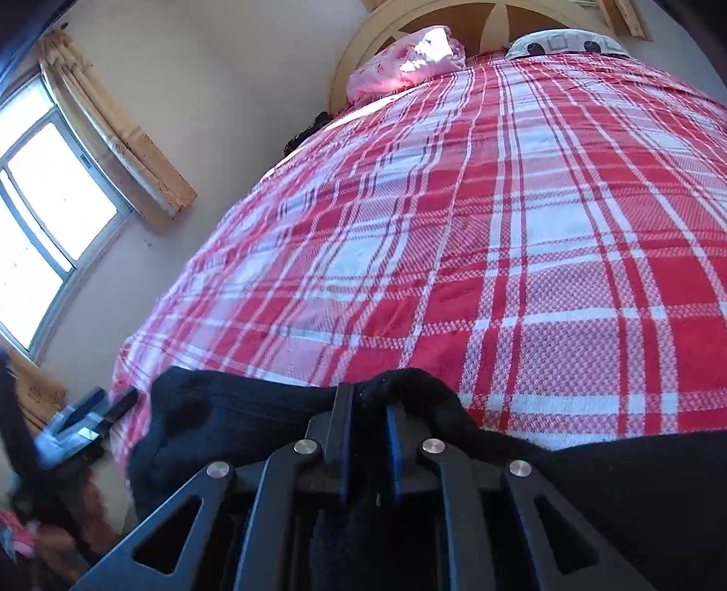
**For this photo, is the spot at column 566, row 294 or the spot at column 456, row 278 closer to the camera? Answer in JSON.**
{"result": "spot at column 566, row 294"}

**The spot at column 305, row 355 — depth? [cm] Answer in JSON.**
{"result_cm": 18.5}

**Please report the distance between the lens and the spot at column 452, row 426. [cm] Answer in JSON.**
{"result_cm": 8.9}

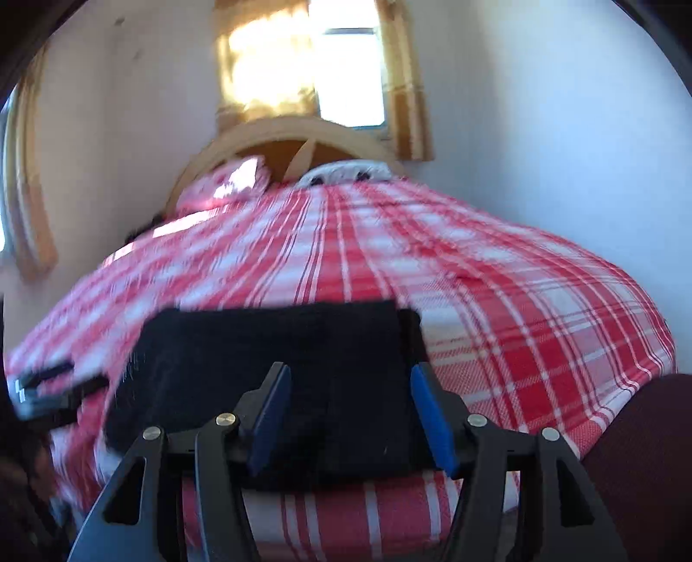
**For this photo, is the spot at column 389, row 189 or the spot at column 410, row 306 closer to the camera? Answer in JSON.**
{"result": "spot at column 410, row 306"}

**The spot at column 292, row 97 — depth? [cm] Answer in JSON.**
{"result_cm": 147.7}

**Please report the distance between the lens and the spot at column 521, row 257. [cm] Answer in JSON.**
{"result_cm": 36.6}

